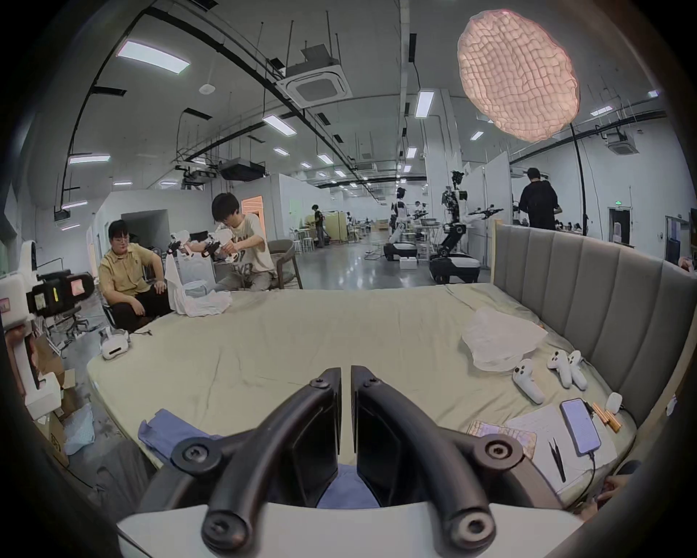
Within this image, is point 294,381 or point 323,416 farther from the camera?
point 294,381

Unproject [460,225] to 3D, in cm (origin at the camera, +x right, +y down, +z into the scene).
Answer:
(147.8, -71.8, 243.0)

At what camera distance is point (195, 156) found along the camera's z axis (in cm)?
452.4

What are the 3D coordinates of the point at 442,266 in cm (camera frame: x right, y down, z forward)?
(122.3, -16.6, 252.2)

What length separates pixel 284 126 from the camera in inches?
151.68

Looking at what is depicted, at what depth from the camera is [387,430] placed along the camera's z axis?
62mm

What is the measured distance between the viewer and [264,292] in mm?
1271

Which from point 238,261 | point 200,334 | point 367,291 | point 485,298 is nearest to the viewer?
point 200,334

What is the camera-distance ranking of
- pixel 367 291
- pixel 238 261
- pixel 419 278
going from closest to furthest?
pixel 367 291 < pixel 238 261 < pixel 419 278

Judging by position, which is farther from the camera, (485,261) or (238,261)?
(485,261)

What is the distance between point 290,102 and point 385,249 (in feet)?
12.807

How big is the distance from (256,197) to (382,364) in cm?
788.7

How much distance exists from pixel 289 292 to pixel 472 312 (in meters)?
1.007

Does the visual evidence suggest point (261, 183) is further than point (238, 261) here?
Yes

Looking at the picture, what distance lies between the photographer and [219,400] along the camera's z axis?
40.8cm

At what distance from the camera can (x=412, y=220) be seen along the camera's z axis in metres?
4.091

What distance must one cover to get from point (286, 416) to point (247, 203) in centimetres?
832.6

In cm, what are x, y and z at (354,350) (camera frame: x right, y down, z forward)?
(1.9, 22.4, 62.4)

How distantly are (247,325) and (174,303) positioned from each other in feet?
2.158

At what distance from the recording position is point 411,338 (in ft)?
2.149

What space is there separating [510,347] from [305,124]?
5776mm

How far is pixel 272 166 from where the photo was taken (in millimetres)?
6808

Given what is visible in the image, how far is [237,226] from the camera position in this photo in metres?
1.456
